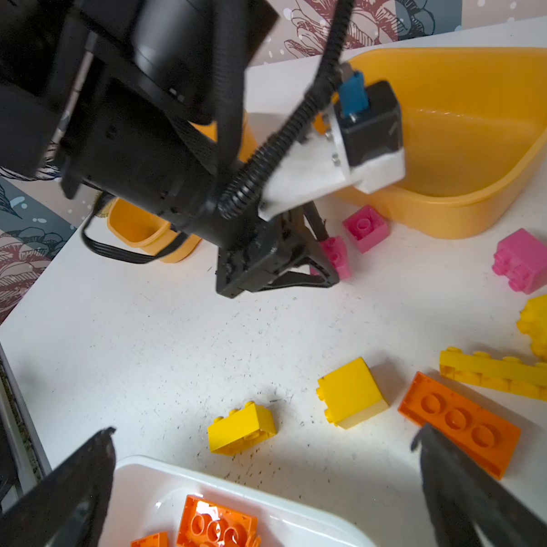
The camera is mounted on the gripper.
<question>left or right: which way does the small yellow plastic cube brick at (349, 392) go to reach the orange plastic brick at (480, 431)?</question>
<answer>right</answer>
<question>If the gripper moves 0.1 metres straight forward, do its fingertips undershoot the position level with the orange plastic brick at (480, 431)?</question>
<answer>no</answer>
